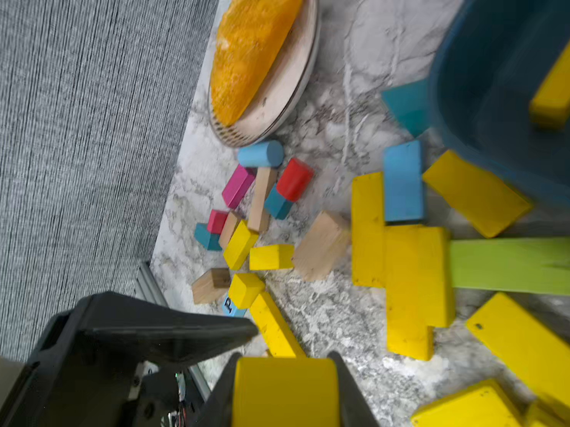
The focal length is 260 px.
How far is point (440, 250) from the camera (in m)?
0.173
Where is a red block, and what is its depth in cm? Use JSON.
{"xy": [296, 177], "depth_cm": 27.4}
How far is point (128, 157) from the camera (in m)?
0.538
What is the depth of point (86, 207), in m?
0.526
